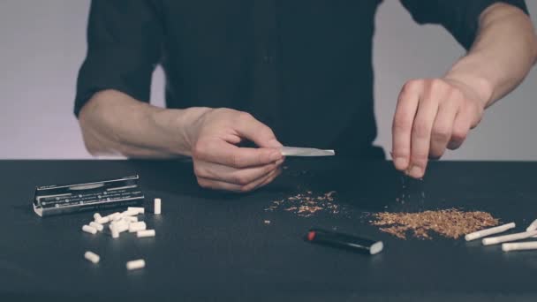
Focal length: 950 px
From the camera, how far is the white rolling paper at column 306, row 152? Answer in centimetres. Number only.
109.2

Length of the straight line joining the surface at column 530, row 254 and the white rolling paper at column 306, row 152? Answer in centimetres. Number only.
28.9

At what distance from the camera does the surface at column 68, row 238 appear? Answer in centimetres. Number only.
96.7

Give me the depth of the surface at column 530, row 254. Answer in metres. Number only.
0.920

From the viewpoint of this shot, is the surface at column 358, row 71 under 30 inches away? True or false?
false

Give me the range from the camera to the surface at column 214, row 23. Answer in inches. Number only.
60.9

